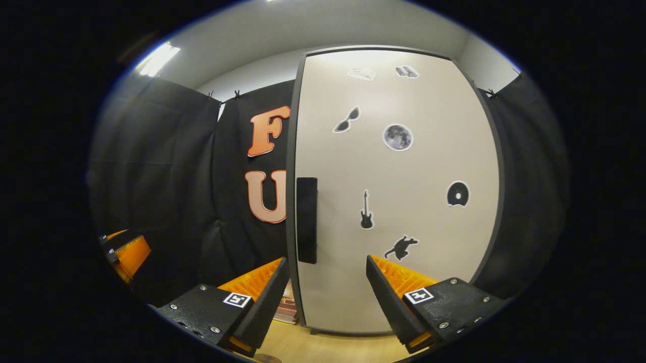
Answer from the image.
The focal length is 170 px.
straight-line distance the black vertical handle at pixel column 306, row 220 to point column 413, row 187 - 16.3 centimeters
straight-line distance the tall cabinet at pixel column 393, row 191 to point column 368, row 146 - 8.5 centimeters
straight-line distance point column 422, row 201 to point column 274, row 218 - 67.7 centimeters
straight-line distance point column 384, row 123 to point column 226, row 186 - 80.2 centimeters
